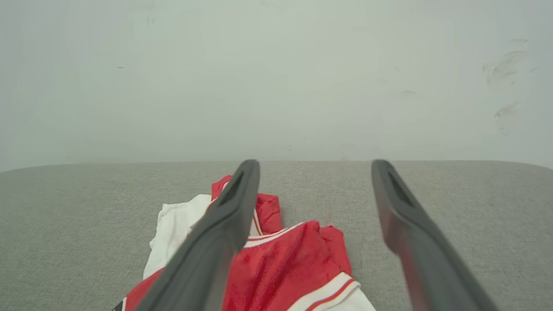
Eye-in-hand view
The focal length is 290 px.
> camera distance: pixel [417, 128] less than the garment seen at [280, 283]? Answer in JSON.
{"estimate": false}
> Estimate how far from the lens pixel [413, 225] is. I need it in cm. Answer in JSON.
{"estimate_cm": 7.4}
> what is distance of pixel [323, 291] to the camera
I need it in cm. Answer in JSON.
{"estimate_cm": 20.9}
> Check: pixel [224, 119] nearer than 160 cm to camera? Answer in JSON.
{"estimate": true}
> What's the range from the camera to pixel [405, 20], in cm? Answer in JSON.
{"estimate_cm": 51.7}
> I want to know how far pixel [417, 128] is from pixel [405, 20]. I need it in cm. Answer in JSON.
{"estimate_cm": 22.8}
